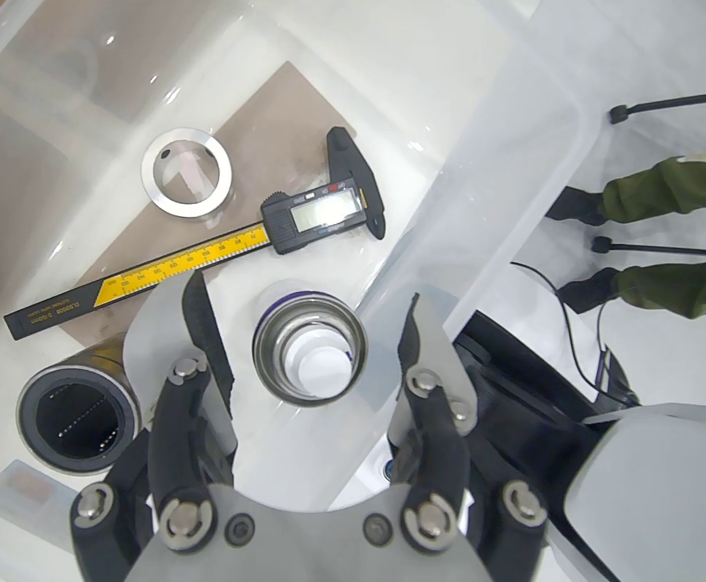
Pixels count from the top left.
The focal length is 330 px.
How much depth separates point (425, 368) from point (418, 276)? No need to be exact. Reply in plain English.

Point (418, 276) is 9 cm farther back.

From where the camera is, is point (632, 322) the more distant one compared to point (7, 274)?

Yes.

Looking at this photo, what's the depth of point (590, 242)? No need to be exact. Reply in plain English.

The depth is 117 cm.

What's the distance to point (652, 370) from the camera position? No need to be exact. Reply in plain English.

Maybe 129 cm.

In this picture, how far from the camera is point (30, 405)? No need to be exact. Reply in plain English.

Somewhere near 11 cm.

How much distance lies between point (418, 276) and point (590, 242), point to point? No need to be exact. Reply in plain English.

About 126 cm apart.

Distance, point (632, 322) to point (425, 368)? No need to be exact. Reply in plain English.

My estimate is 152 cm.

